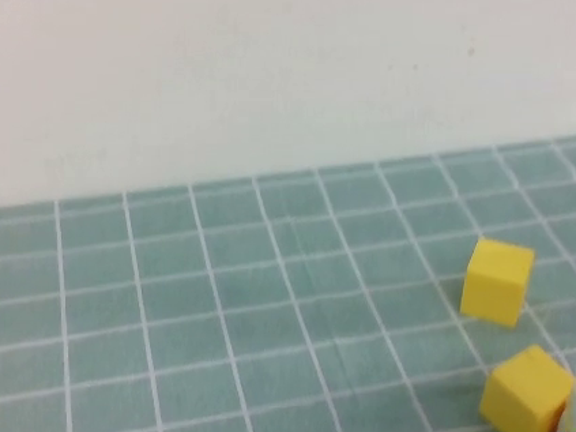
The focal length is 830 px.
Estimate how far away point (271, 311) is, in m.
0.54
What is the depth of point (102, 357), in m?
0.51
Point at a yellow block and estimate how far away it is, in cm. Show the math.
Position in the image: (527, 391)
Edges: (498, 428), (560, 367)
Span in the image = √((560 − 498)² + (428 − 367)²) = 87 px
Actual span ≈ 4.8 cm
Depth = focal length × actual span ÷ span in the image = 830 × 4.8 ÷ 87 = 45.8 cm
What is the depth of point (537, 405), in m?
0.44
